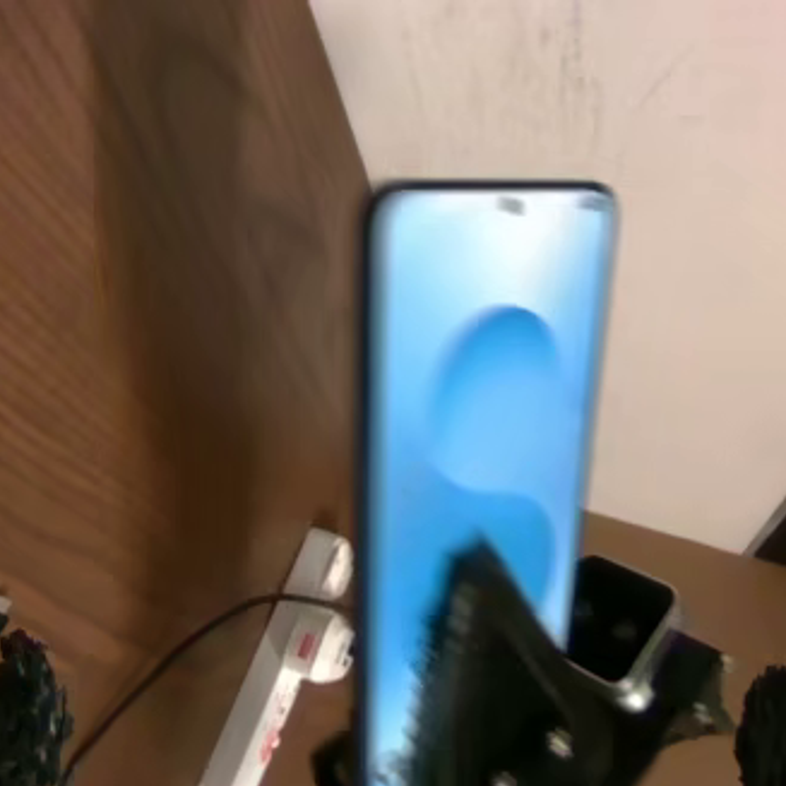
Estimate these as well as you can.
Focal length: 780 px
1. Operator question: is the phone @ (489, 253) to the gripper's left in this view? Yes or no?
no
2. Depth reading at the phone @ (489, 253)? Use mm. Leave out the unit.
171
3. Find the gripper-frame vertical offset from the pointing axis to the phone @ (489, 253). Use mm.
up 32
